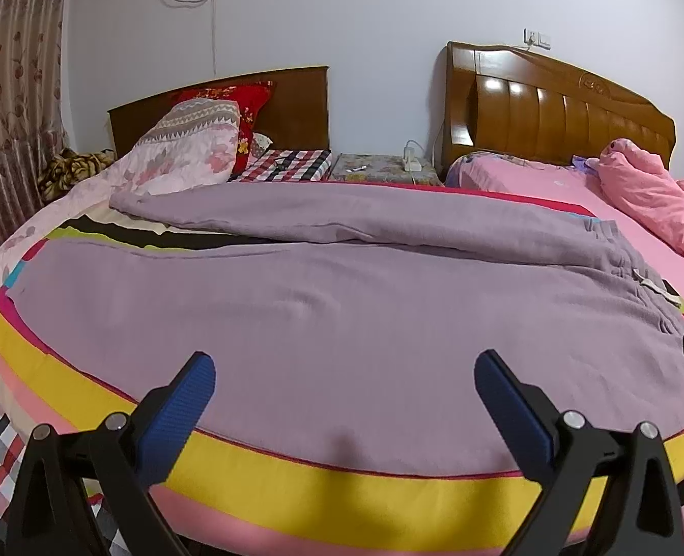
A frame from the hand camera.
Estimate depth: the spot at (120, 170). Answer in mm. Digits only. 1167
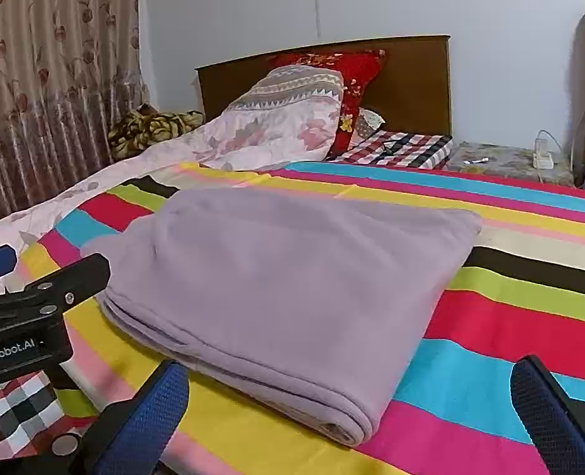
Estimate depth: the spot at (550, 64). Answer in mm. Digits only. 1217
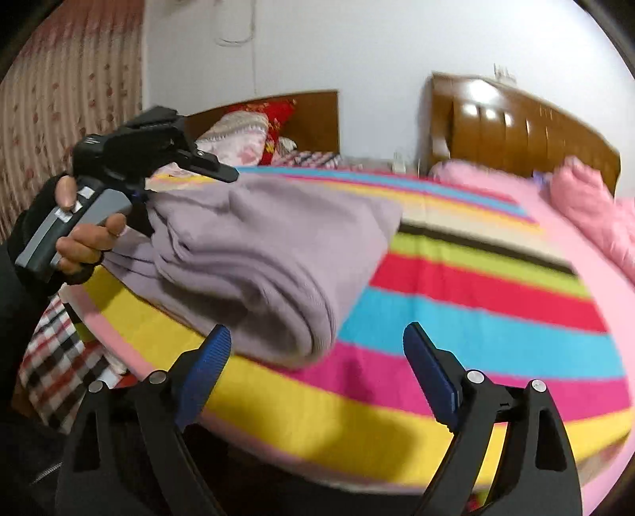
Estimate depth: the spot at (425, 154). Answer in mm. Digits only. 1420
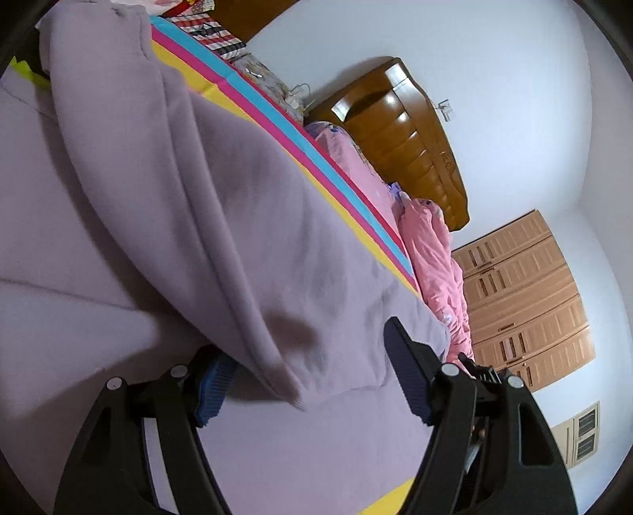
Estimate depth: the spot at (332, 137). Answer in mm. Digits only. 1066
